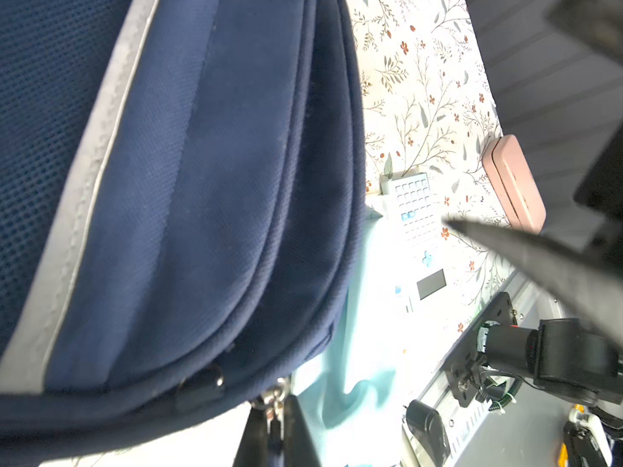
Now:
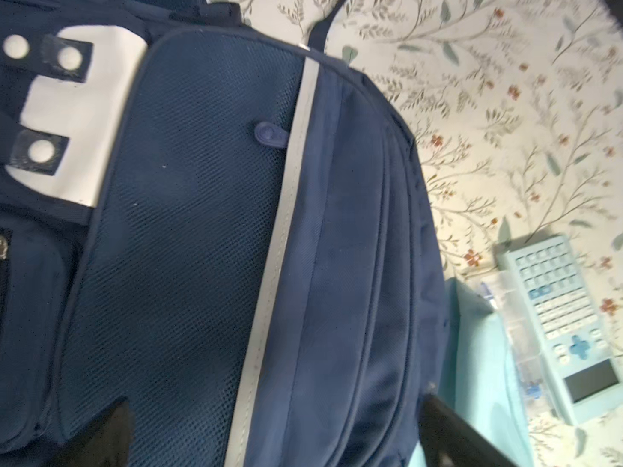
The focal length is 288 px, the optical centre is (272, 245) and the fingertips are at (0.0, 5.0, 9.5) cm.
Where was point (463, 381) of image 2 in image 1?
[356, 276]
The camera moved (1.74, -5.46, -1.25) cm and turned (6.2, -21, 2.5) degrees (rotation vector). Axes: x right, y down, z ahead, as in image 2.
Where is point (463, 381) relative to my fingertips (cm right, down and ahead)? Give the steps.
In image 1: (356, 276)
Lens distortion: small, but non-square pixels can throw off triangulation
Depth by eye: about 23.4 cm
Right of the camera: about 15.5 cm
Down from the camera: about 10.4 cm
Offset = (right, down, depth) - fingertips = (15.5, 10.4, 23.4) - (0.0, 5.0, 9.5) = (15.5, 5.4, 13.9) cm
Between the fingers? no
